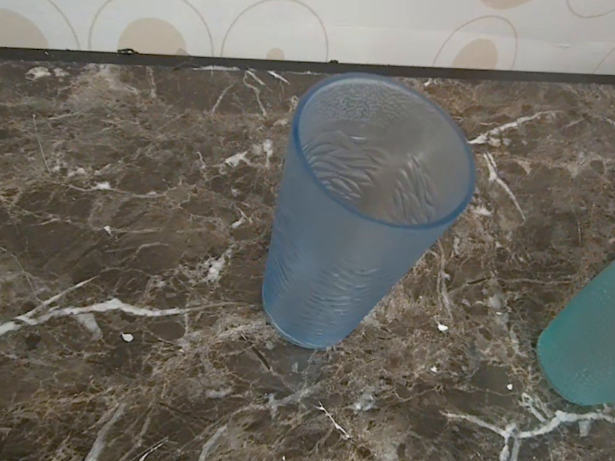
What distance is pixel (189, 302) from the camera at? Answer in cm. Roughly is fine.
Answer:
That's 30 cm.
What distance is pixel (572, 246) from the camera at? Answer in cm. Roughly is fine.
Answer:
That's 41 cm.
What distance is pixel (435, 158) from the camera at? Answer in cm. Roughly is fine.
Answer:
That's 23 cm.
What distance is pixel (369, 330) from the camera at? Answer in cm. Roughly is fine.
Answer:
That's 32 cm.
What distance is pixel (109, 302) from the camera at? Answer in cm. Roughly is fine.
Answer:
That's 29 cm.
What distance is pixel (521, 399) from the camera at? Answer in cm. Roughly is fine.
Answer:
That's 32 cm.
